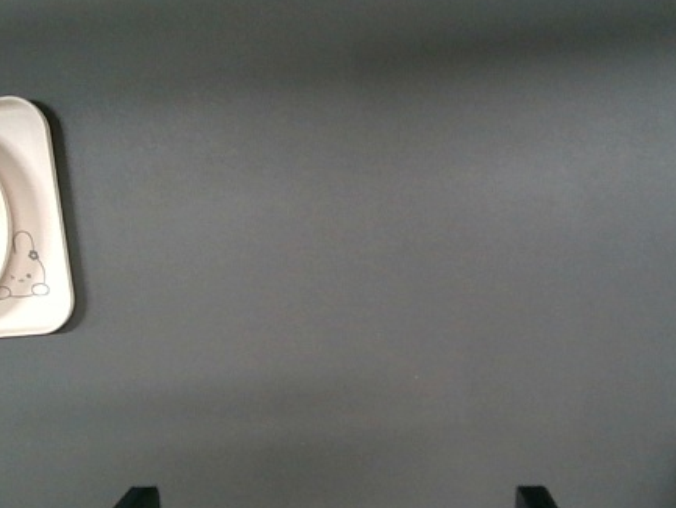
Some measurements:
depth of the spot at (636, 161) 19.7 inches
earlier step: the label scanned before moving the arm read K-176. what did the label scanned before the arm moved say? K-176
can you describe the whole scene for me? a mostly empty grey surface fills the view, with part of a pale, round-cornered tray at the left edge. the tray has a simple line drawing of a cute animal-like character and something round and pale on it, partly cut off. two dark gripper tips poke in at the bottom.
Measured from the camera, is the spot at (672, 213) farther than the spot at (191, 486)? no
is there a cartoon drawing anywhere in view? yes, there is
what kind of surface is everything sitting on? it's a plain, smooth dark grey surface.
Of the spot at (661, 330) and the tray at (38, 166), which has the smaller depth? the spot at (661, 330)
